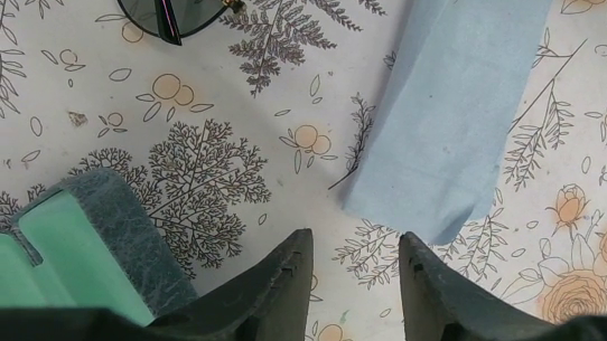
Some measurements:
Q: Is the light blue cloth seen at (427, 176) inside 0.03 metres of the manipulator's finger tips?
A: no
